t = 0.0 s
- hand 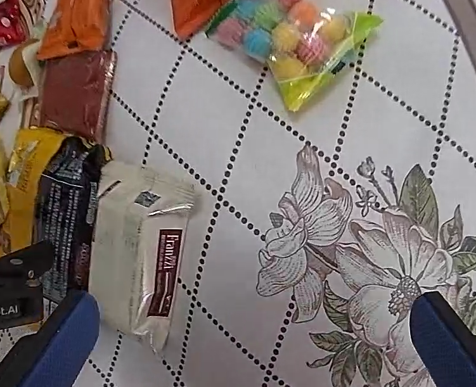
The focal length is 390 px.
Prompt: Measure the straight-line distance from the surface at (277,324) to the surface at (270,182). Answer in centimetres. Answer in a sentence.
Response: The direct distance between the surface at (277,324) and the surface at (270,182) works out to 8.3 cm.

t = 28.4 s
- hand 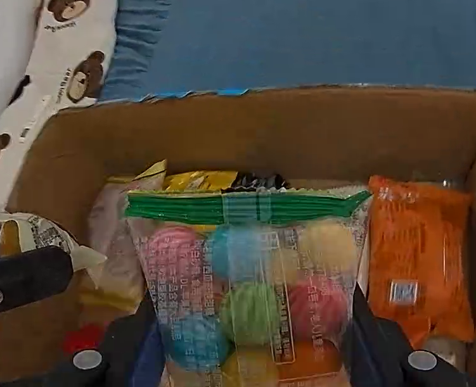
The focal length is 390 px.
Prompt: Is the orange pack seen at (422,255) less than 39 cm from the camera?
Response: Yes

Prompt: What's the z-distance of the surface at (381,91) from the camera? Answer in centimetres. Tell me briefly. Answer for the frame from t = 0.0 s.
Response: The depth at the surface at (381,91) is 21.3 cm.

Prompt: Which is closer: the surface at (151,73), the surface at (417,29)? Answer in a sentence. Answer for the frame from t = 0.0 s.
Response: Of the surface at (151,73) and the surface at (417,29), the lower depth value goes to the surface at (417,29).

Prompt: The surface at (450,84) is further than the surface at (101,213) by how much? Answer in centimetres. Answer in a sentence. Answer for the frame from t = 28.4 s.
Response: Taking the surface at (101,213) as the reference, the surface at (450,84) is farther away by 35.0 cm.

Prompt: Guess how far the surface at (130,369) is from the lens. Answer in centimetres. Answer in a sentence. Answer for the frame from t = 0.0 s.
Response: Measured from the camera, the surface at (130,369) is 24.4 cm away.

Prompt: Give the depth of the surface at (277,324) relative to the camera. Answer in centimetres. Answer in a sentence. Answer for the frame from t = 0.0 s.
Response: Seen from the camera, the surface at (277,324) lies at a depth of 21.7 cm.

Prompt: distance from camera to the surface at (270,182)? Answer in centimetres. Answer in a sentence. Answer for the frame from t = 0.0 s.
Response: The surface at (270,182) has a depth from the camera of 22.2 cm.

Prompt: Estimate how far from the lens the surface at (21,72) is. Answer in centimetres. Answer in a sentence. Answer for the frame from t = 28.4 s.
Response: From the lens, the surface at (21,72) is about 112.4 cm away.

